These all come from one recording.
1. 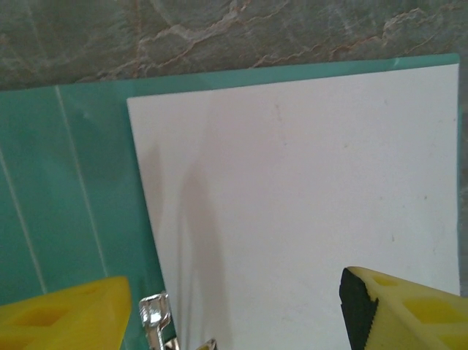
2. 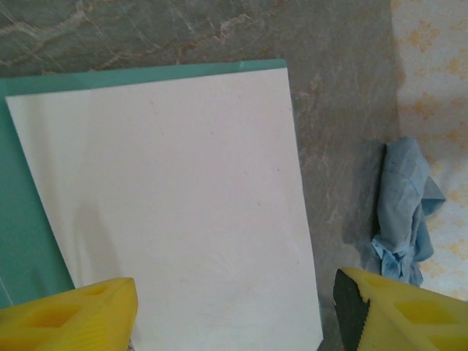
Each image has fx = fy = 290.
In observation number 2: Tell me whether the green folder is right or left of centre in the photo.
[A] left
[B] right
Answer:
[A] left
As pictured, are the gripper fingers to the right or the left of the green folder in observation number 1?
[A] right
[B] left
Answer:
[A] right
